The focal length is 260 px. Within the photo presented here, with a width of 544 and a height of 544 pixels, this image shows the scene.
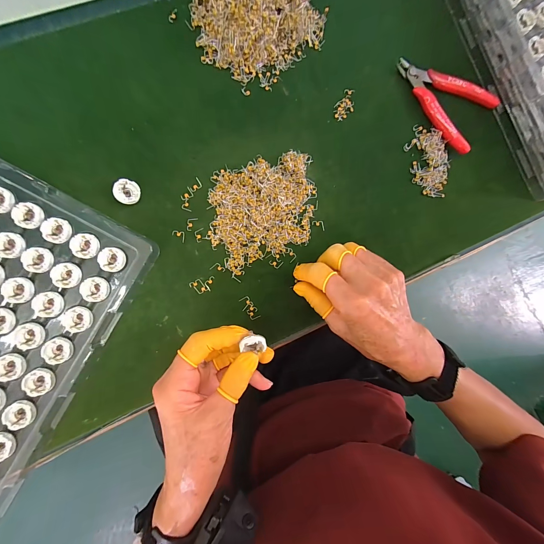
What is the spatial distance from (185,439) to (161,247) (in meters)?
0.169

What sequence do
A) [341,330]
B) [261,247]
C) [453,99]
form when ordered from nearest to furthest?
1. [341,330]
2. [261,247]
3. [453,99]

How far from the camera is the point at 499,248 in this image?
3.701 feet

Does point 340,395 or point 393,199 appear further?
point 340,395

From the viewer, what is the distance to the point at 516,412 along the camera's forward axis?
0.283 metres

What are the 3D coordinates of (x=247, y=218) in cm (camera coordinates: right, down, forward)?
(-2.5, -5.4, 25.9)

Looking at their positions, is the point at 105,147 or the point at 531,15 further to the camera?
the point at 531,15

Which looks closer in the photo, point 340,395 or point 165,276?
point 165,276

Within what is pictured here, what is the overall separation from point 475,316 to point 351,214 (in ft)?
3.707

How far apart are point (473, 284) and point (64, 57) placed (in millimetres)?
1380

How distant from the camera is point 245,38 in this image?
0.254m

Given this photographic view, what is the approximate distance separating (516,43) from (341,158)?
0.224 metres

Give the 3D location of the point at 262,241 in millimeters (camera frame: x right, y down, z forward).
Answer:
(-10, -32, 271)

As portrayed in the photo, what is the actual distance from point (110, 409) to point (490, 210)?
1.540ft

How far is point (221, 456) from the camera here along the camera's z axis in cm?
19.6

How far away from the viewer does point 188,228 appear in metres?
0.265

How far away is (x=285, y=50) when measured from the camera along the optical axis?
0.922 ft

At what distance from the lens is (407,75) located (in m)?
0.298

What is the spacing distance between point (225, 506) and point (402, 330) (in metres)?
0.224

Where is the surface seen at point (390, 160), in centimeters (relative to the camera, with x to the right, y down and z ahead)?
(13.5, -12.8, 29.9)

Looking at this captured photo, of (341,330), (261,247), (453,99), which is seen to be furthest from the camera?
(453,99)

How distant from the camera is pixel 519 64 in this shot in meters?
0.283

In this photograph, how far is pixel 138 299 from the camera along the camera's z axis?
0.256 metres
